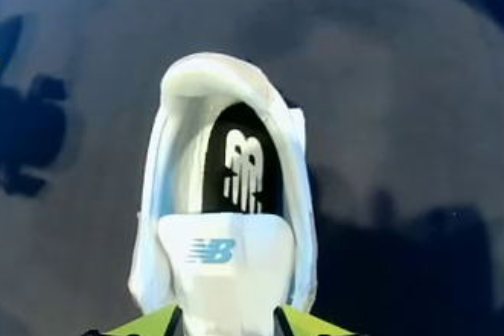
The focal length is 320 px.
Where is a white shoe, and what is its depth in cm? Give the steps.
Pixel: (224, 244)
Opposite edges: (136, 246), (314, 272)
Apparent span = √((314 − 136)² + (272 − 246)²) = 180 px
Actual span ≈ 9.3 cm
Distance from the camera = focal length × actual span / apparent span = 320 × 9.3 / 180 = 16.5 cm
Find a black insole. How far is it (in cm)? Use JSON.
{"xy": [241, 172], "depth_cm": 20.7}
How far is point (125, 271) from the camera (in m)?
0.263
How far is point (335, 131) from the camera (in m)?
0.238
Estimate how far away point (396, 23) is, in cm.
23.4
